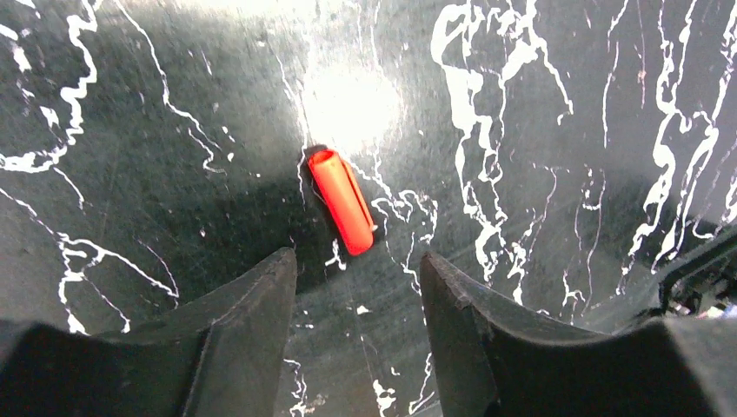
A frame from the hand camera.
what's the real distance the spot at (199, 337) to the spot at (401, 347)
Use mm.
152 mm
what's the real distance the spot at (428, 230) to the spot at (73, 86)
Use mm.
139 mm
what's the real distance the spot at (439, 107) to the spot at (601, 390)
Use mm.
125 mm
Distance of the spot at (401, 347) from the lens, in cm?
20.0 cm
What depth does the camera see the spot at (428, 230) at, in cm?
17.5 cm
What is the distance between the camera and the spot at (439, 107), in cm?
15.1 cm
